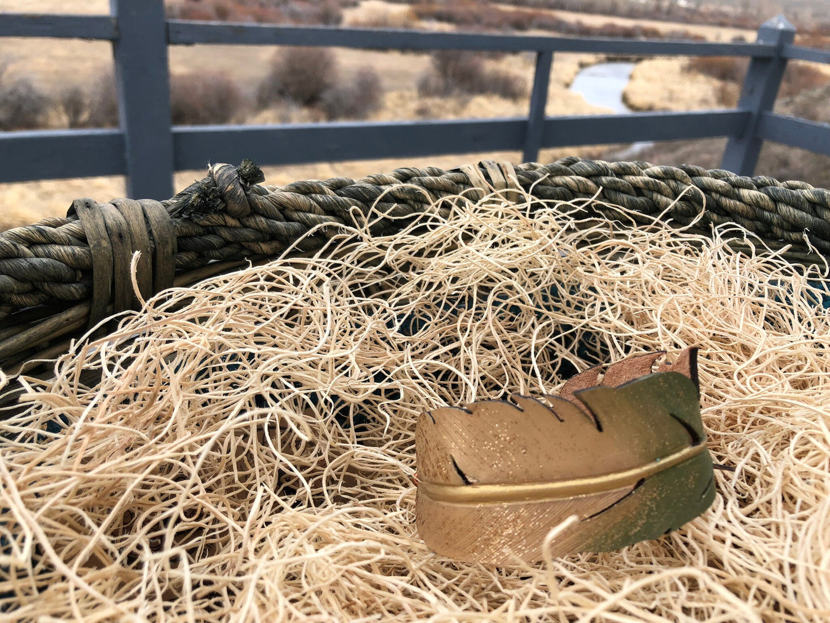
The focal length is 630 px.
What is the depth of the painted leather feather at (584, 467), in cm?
28.0
